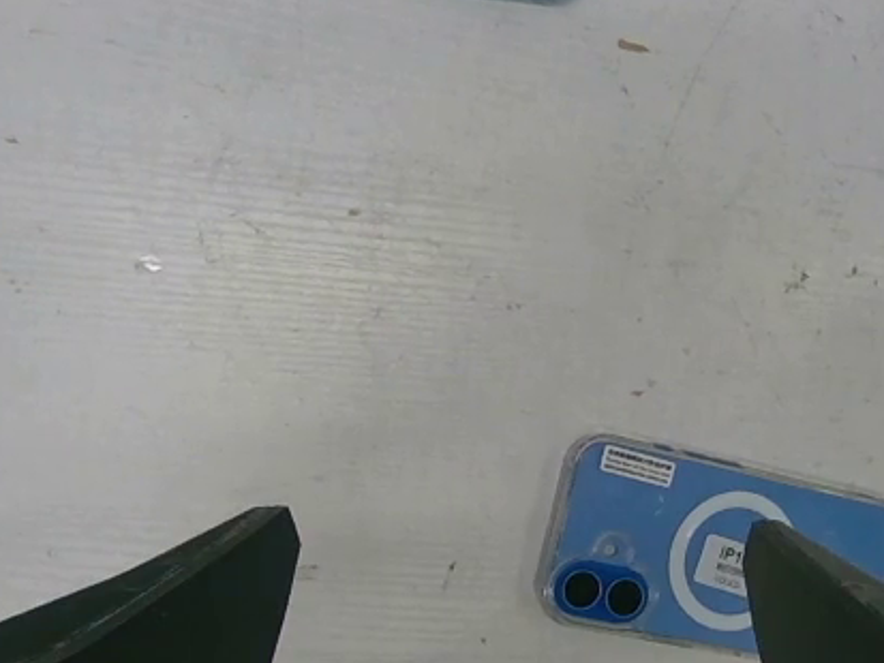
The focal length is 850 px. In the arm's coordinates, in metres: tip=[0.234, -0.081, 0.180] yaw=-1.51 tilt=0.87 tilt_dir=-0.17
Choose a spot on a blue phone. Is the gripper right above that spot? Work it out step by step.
Blue phone: pixel (722, 546)
Spot straight below the gripper: (420, 462)
Offset right in the picture ≈ 0.117 m
Offset up in the picture ≈ -0.033 m
Picture right, in the arm's axes = (cos(yaw), sin(yaw)) = (cos(-1.51), sin(-1.51)) = (0.061, -0.998)
Picture up, in the arm's axes = (-sin(yaw), cos(yaw)) = (0.998, 0.061)
Move = offset right * picture right + offset up * picture up = 0.117 * (0.061, -0.998) + (-0.033) * (0.998, 0.061) = (-0.026, -0.119) m
Target = tip + move = (0.234, -0.081) + (-0.026, -0.119) = (0.208, -0.200) m
Distance to move = sqrt((-0.026)^2 + (-0.119)^2) = 0.122 m
Lined up (within 0.02 m)? 0.122 >= 0.02, so no
